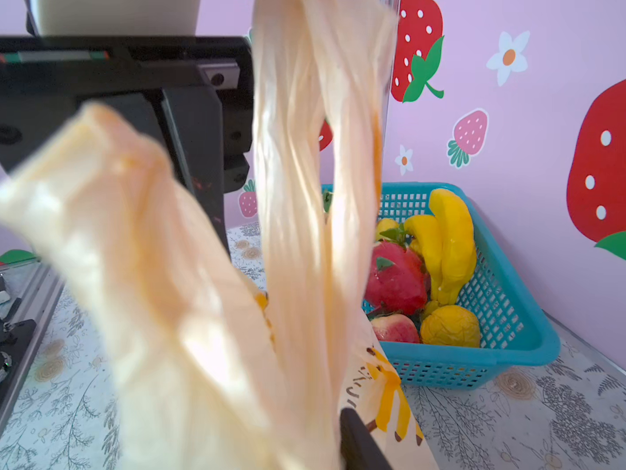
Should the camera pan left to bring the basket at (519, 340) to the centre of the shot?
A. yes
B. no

B. no

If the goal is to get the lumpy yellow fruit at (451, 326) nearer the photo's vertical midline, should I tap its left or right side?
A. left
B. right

B. right

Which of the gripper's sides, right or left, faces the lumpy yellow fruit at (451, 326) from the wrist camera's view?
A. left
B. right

B. right

